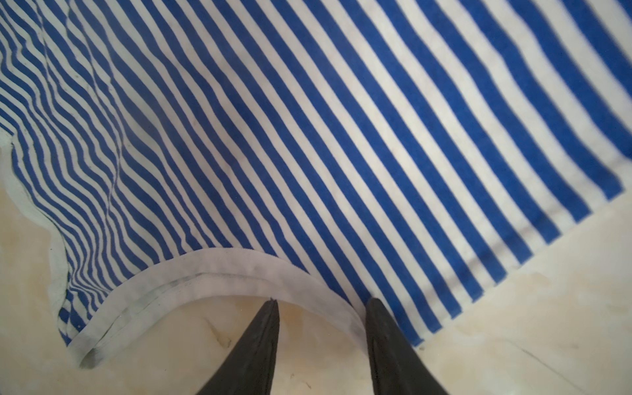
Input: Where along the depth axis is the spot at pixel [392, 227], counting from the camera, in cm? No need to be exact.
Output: 9 cm
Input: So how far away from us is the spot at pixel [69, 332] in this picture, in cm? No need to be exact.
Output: 17 cm
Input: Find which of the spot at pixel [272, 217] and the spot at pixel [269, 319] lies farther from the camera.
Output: The spot at pixel [272, 217]
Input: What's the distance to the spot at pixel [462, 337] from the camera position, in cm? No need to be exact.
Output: 9 cm
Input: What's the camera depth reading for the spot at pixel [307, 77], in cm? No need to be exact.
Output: 9 cm
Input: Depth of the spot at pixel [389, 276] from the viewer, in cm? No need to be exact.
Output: 9 cm
